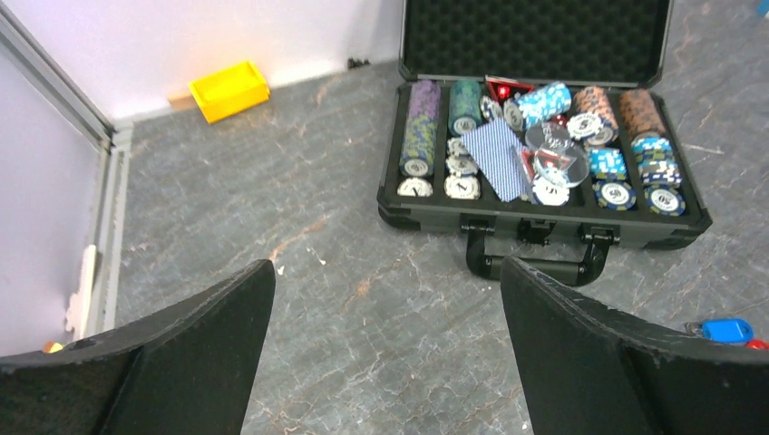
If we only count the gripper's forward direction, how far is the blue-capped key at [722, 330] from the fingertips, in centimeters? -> 7.1
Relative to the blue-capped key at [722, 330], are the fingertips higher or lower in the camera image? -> higher
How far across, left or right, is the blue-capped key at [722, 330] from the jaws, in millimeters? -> 320 right
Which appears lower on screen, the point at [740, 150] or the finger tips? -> the finger tips
